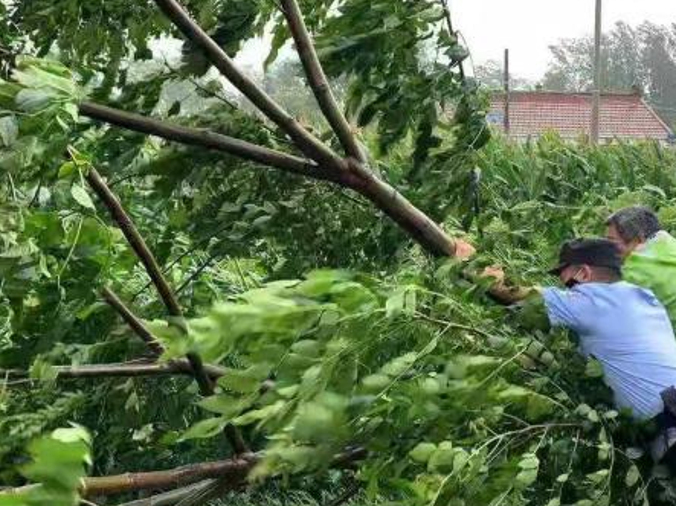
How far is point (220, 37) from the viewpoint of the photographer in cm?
273

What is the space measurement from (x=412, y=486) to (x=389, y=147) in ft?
4.39

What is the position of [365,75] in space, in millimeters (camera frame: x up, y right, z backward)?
(509, 79, -3086)

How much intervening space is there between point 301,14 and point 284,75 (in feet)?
3.70

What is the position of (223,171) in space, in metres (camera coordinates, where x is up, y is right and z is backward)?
(0.24, -0.33, -3.16)

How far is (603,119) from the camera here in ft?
160

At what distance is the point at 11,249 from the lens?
2058mm

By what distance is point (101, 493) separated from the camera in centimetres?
245

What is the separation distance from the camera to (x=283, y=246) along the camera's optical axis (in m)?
3.60

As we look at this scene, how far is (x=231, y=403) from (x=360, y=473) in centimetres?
84

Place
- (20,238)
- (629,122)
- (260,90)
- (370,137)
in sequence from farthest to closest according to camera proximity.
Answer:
(629,122) > (370,137) > (260,90) > (20,238)

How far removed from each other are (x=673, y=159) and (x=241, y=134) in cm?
926

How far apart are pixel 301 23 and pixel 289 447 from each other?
1357 millimetres

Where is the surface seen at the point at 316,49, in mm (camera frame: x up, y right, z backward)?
(566, -59, -2998)

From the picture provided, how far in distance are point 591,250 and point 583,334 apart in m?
0.45

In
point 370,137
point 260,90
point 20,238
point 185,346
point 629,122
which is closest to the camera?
point 185,346

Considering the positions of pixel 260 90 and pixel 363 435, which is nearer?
pixel 363 435

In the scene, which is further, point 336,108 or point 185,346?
point 336,108

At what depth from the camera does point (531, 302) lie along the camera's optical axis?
2.93 meters

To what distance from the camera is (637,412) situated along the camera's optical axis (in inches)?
124

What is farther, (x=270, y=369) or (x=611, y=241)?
(x=611, y=241)

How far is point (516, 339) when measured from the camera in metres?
2.83

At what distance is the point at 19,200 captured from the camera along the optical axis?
2064 millimetres
